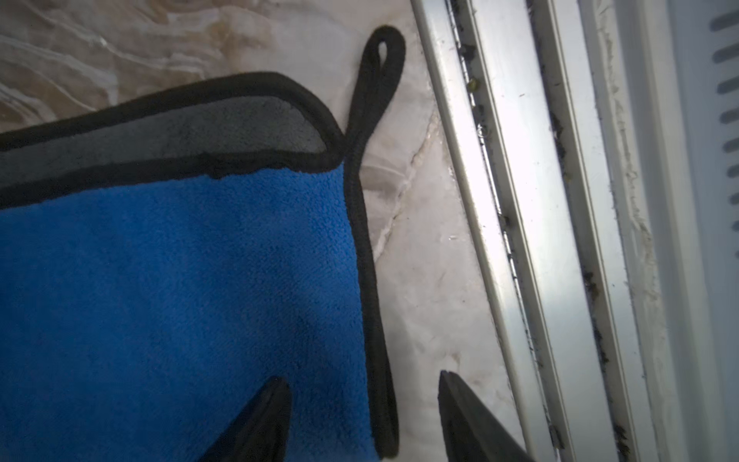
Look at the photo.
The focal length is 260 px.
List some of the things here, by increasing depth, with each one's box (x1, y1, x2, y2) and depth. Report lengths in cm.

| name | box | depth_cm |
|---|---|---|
| metal sliding window track | [413, 0, 658, 462] | 10.9 |
| blue microfiber cloth | [0, 27, 405, 462] | 11.8 |

